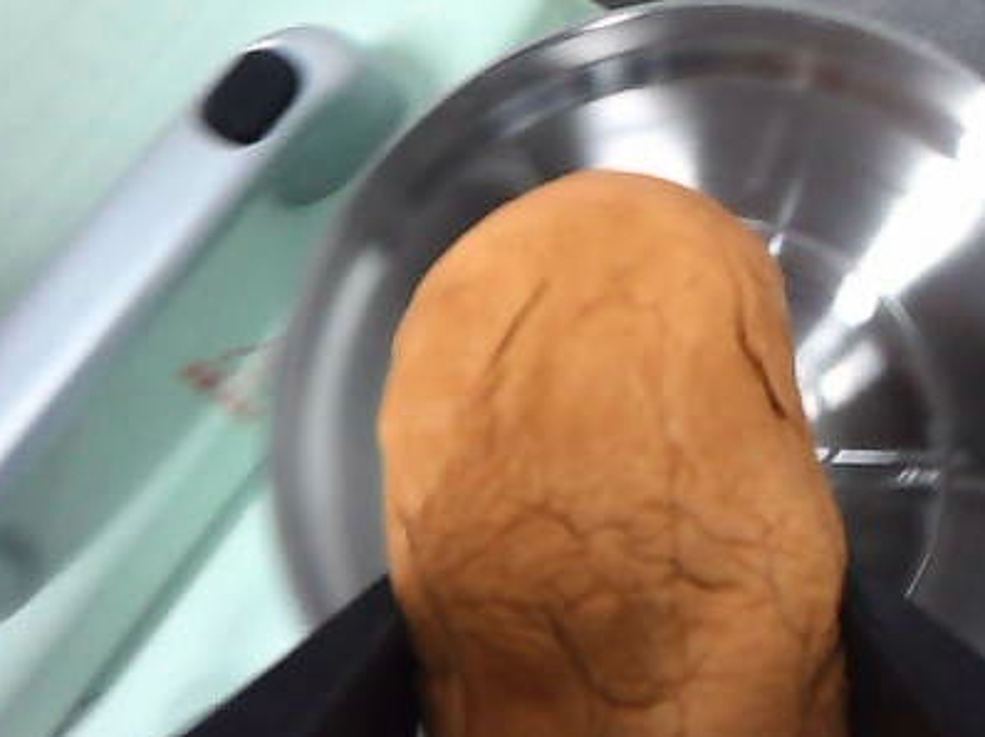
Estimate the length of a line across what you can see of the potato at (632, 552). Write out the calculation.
Real size: about 4.6 cm
Endpoints: (389, 567), (844, 540)
Size in the image = sqrt((844 - 389)^2 + (567 - 540)^2) = 456 px
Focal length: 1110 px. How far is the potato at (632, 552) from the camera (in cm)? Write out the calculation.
Depth = focal length * real size / size in the image = 1110 * 4.6 / 456 = 11.2 cm
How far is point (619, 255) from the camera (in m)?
0.116
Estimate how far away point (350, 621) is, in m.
0.105
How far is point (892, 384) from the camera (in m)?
0.235
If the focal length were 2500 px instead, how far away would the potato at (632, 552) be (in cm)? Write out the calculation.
Depth = focal length * real size / size in the image = 2500 * 4.6 / 456 = 25.2 cm
